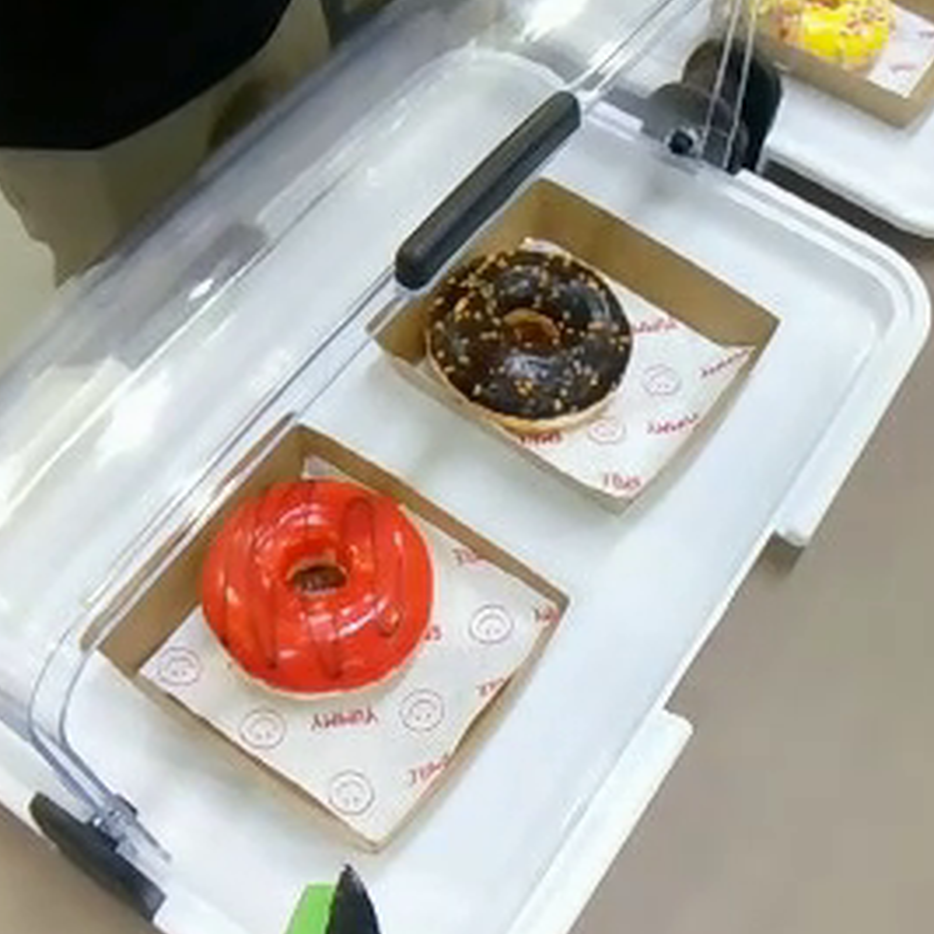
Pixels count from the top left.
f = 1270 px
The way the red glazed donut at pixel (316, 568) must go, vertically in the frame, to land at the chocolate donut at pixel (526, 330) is up.
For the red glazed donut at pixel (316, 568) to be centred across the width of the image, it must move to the right.
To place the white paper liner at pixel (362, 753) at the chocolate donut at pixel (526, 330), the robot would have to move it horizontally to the right in the image.
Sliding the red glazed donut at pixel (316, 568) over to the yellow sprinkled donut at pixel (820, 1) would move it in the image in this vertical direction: up.
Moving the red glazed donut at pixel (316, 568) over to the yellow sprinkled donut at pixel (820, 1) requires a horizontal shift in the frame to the right.
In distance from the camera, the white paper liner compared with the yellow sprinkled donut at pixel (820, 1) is closer.
